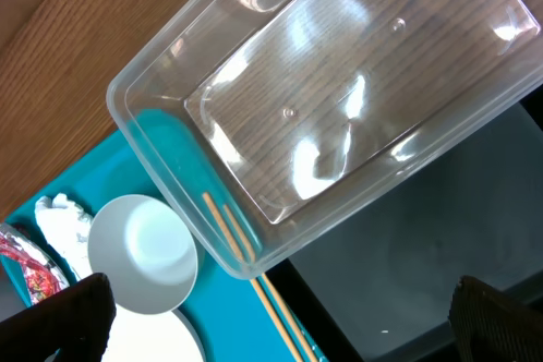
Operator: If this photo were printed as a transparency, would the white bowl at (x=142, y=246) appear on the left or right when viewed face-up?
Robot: left
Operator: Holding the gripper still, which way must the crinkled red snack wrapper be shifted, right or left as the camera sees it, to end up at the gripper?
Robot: right
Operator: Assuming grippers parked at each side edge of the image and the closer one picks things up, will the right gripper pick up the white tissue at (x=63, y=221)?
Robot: no
